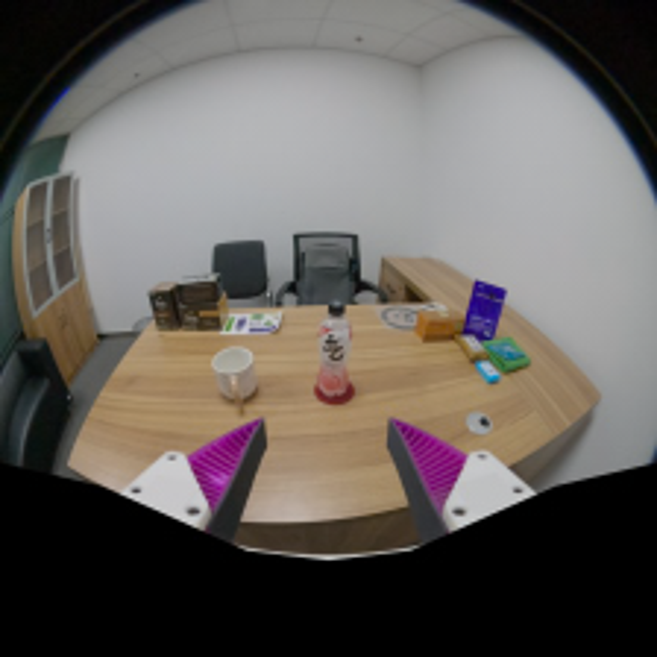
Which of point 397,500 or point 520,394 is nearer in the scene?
point 397,500

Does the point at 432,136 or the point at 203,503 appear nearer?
the point at 203,503

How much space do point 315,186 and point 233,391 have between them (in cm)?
167.7

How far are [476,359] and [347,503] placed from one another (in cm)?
56.0

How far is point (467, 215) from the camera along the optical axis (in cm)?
132.4

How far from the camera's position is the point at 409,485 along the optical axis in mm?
97

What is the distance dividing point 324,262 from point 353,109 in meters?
1.274

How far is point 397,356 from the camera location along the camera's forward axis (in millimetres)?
692

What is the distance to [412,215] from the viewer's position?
1.871 m

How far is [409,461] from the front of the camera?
0.103m

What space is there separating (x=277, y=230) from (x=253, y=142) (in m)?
0.727

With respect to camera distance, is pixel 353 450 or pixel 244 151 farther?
pixel 244 151

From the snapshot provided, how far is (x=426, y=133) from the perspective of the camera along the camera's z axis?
149.1 cm

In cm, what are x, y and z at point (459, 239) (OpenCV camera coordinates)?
(85.8, -58.5, 146.7)

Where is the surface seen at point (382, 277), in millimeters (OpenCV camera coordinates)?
(364, -342, 1691)

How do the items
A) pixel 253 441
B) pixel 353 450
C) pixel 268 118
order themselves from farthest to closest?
pixel 268 118
pixel 353 450
pixel 253 441

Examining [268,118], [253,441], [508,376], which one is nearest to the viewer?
[253,441]

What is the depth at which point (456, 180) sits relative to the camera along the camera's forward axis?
1.342 m

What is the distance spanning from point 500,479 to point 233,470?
10.9cm

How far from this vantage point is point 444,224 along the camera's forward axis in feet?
5.251

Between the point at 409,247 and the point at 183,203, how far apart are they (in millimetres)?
1853

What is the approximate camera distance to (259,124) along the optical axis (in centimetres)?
135.6

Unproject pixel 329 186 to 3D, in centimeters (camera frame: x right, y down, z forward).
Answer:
(0.8, -104.0, 168.7)
